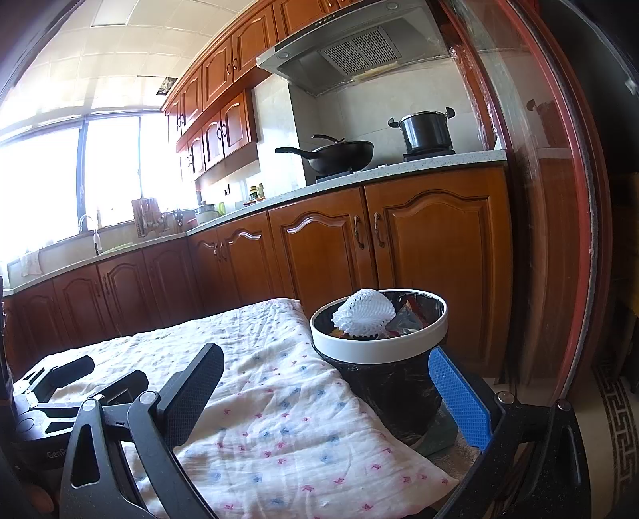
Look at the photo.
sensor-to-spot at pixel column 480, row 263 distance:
576 mm
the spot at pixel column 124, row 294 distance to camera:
1110 mm
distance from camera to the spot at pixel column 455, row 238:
601 mm
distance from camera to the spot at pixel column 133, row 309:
1154 mm
